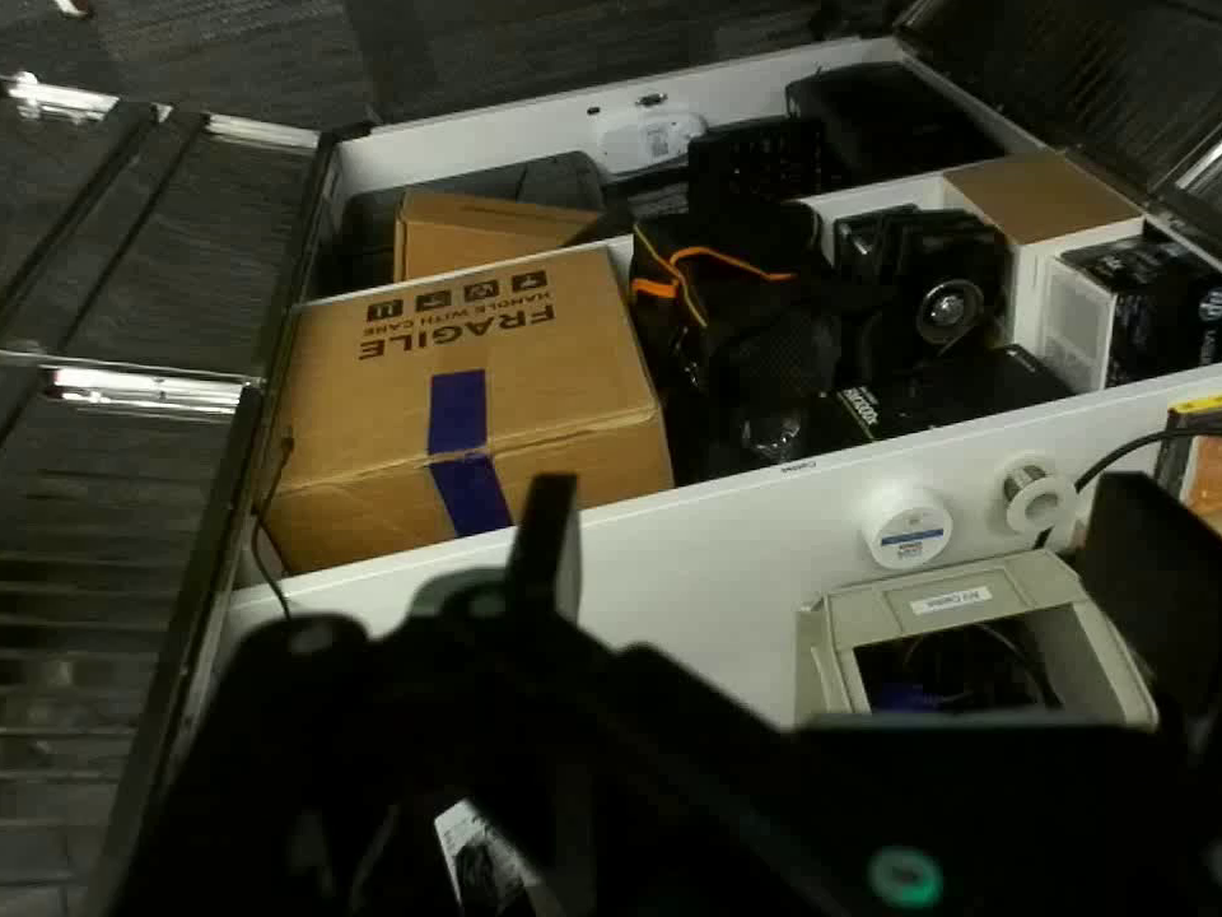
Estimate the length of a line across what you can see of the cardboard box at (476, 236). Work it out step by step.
Real size ≈ 19.7 cm
Endpoints: (396, 236), (574, 236)
Size in pixels = 574 − 396 = 178 px
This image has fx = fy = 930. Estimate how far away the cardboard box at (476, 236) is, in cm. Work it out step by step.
Distance from the camera = focal length × real size / size in pixels = 930 × 19.7 / 178 = 102.9 cm
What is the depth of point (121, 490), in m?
0.678
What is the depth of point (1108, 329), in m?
0.796
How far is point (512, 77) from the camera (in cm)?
141.0
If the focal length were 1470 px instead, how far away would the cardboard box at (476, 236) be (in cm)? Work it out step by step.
Distance from the camera = focal length × real size / size in pixels = 1470 × 19.7 / 178 = 162.7 cm
